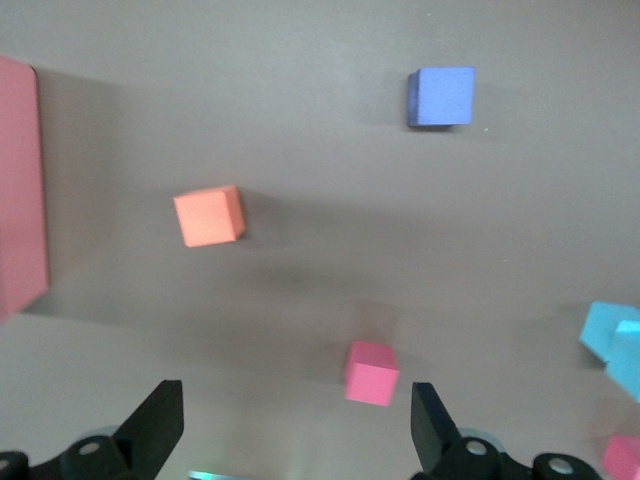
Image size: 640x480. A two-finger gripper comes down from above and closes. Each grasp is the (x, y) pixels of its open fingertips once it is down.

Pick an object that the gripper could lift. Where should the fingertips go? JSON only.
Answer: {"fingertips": [[339, 364], [401, 371]]}

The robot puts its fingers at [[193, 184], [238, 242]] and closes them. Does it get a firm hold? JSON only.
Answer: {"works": true}

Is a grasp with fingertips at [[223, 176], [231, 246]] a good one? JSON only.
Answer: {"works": true}

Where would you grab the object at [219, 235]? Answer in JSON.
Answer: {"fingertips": [[204, 178], [218, 248]]}

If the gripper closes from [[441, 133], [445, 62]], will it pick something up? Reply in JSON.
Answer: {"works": true}

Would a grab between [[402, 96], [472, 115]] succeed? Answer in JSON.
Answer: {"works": true}

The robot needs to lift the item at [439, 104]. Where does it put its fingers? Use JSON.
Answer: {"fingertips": [[416, 64], [456, 131]]}

